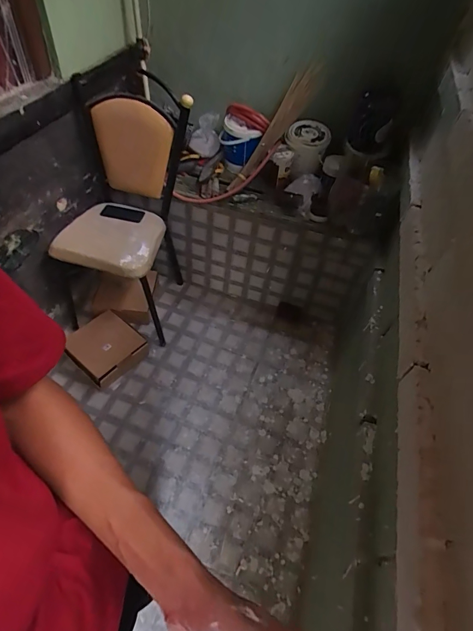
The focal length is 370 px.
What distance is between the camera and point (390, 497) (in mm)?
834

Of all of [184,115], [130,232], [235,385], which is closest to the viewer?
[184,115]

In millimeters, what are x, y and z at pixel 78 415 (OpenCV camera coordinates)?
(-158, 101, 368)

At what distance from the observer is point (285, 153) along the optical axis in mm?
1494

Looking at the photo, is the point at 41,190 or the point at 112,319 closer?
the point at 41,190

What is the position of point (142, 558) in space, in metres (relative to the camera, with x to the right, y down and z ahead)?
(-0.081, 0.211, 0.318)

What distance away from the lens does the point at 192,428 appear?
59.63 inches

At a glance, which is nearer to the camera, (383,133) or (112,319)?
(383,133)

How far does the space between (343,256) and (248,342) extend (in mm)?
581

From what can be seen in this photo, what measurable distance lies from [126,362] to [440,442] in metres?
1.196

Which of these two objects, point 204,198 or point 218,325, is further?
point 218,325

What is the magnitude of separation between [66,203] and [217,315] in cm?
82.2

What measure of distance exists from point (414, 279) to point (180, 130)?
0.953 m

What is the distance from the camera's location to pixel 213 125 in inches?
60.56

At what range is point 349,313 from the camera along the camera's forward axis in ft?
5.558

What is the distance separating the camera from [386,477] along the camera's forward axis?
870 millimetres

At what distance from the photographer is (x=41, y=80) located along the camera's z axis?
1119 mm

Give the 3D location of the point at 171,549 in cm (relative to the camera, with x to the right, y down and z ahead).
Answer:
(-5.7, 20.4, 32.0)

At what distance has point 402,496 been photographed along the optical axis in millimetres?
640

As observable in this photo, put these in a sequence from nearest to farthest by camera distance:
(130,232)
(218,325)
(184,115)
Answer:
(184,115) < (130,232) < (218,325)

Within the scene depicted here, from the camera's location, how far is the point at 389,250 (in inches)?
52.67

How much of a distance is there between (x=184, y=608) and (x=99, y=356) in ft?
4.365

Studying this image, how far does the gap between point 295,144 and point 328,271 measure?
0.556m
